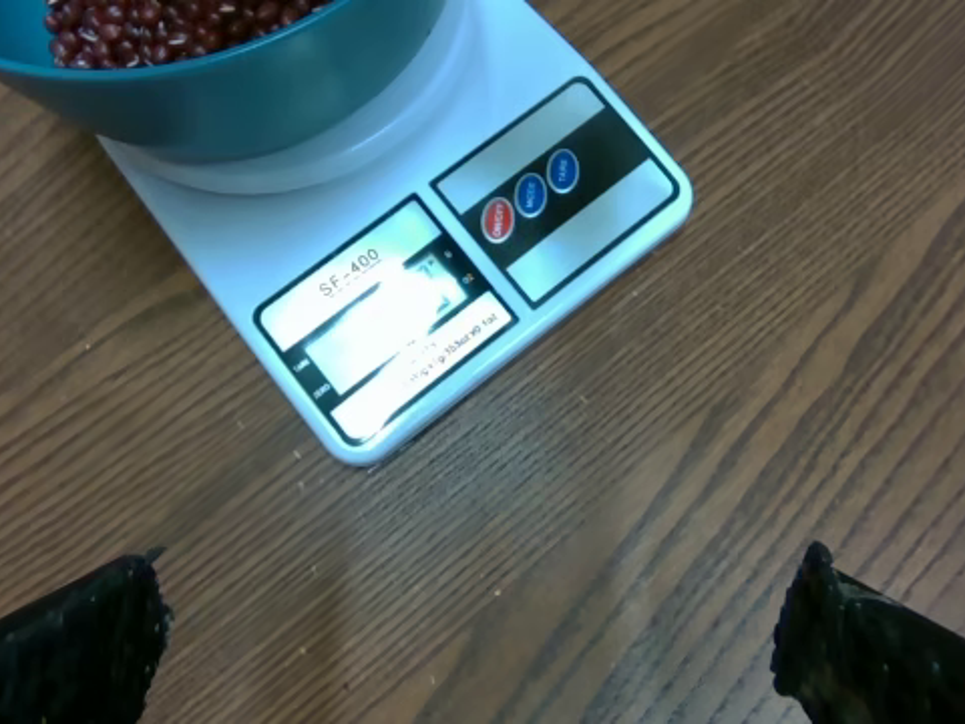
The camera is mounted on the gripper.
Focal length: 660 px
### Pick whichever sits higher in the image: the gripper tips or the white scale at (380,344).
the white scale at (380,344)

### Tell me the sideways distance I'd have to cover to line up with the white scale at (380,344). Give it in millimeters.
left by 32 millimeters

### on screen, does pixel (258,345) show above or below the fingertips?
above

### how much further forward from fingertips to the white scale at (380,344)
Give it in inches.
4.7 inches

